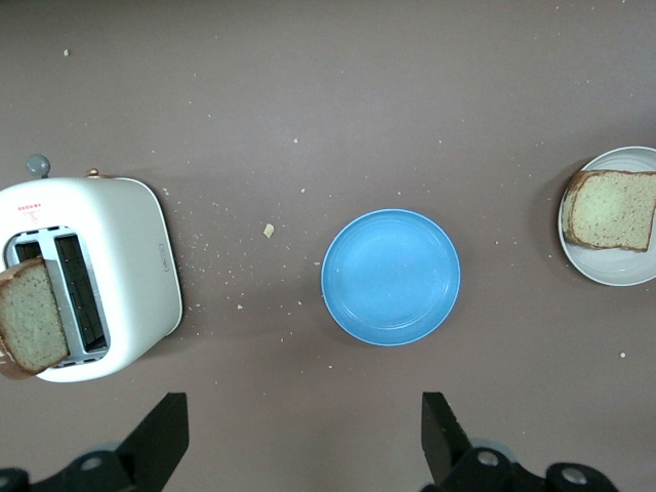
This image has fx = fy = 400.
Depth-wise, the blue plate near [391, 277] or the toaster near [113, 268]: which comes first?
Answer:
The toaster
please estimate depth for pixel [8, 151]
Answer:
54.9 cm
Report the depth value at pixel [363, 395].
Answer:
61.0 cm
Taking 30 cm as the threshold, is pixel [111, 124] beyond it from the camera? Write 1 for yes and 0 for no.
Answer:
1
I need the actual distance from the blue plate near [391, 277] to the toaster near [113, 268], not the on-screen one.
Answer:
35.8 cm
